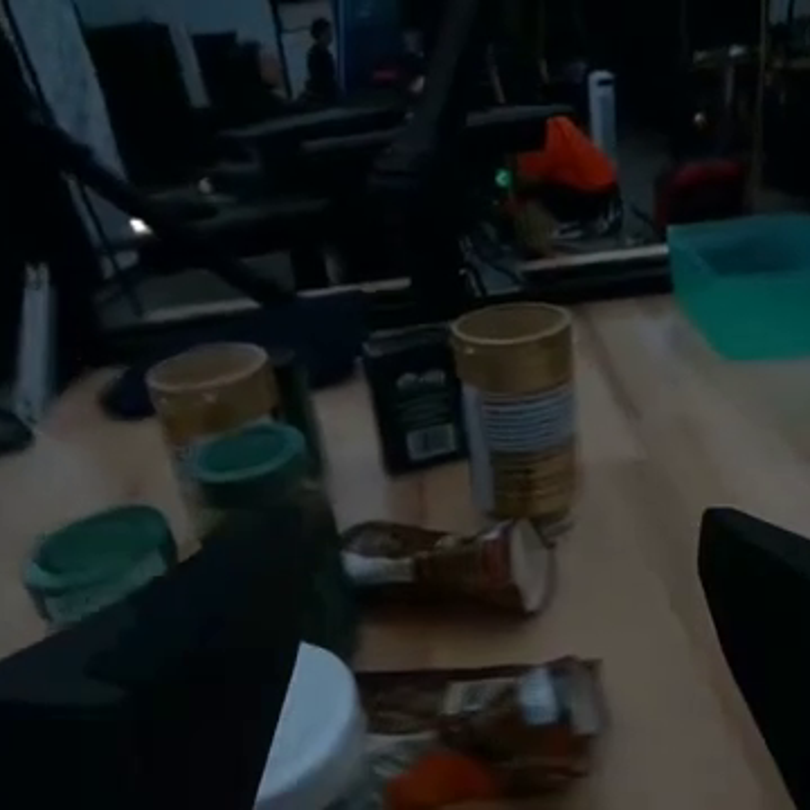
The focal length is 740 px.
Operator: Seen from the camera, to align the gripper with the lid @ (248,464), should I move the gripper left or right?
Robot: Left.
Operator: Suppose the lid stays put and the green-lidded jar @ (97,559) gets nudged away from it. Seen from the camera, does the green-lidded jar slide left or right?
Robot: Left.
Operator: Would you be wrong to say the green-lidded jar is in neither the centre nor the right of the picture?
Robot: No.
